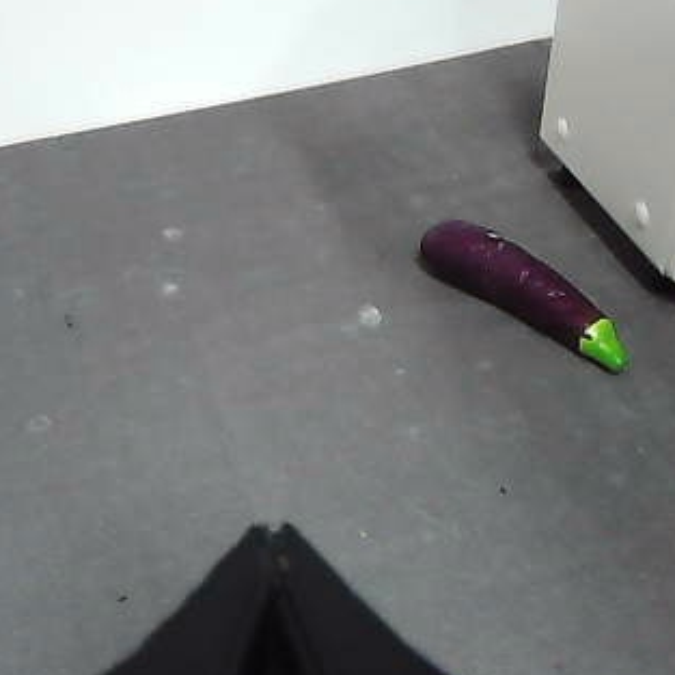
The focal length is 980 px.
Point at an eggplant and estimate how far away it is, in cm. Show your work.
Location: (466, 255)
Edges: (427, 233), (620, 338)
Span in pixels = √((620 − 427)² + (338 − 233)²) = 220 px
Actual span ≈ 15.0 cm
Depth = focal length × actual span / span in pixels = 980 × 15.0 / 220 = 66.8 cm
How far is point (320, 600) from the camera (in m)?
0.105
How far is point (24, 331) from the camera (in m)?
0.680
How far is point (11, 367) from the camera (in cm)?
65.1
